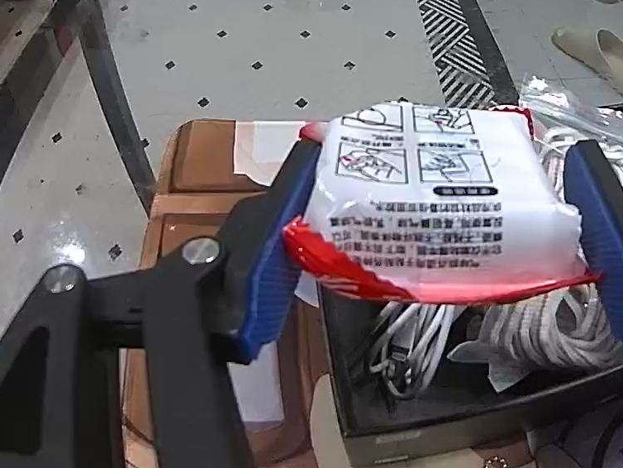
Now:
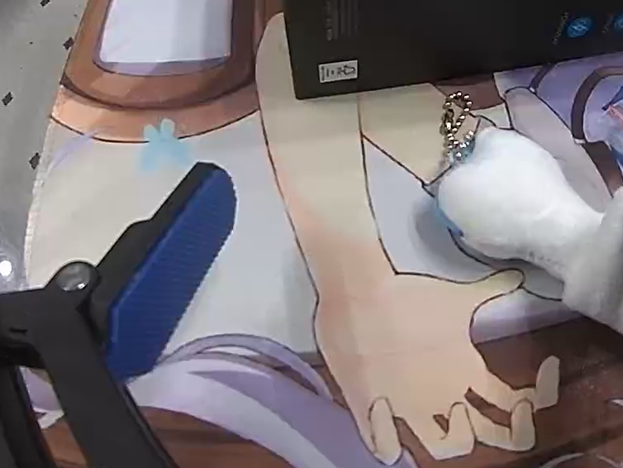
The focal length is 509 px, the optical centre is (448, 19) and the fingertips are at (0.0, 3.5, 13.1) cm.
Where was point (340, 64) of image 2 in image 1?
[392, 438]
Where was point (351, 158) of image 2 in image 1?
out of view
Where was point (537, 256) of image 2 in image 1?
out of view
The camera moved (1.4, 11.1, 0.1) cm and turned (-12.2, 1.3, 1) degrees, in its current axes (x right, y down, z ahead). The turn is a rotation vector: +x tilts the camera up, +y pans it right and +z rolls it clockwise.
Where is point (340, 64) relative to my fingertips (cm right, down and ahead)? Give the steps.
Match in image 1: (392, 438)
Lens distortion: too large to triangulate
Depth by eye ≈ 15.9 cm
Right of the camera = (x − centre x) × depth ÷ focal length = (340 − 448) × 15.9 ÷ 509 = -3.4 cm
Down from the camera = (y − centre y) × depth ÷ focal length = (64 − 19) × 15.9 ÷ 509 = 1.4 cm
Offset = (right, down, depth) − fingertips = (-3.4, 1.4, 15.9) − (0.0, 3.5, 13.1) = (-3.4, -2.1, 2.8) cm
Between the fingers? no
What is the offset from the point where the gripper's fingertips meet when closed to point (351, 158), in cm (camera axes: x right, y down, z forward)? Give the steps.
Match in image 1: out of view, so can't triangulate
Depth by eye ≈ 15.3 cm
Right of the camera = (x − centre x) × depth ÷ focal length = (351 − 448) × 15.3 ÷ 509 = -2.9 cm
Down from the camera = (y − centre y) × depth ÷ focal length = (158 − 19) × 15.3 ÷ 509 = 4.2 cm
Offset = (right, down, depth) − fingertips = (-2.9, 4.2, 15.3) − (0.0, 3.5, 13.1) = (-2.9, 0.7, 2.2) cm
Between the fingers? no
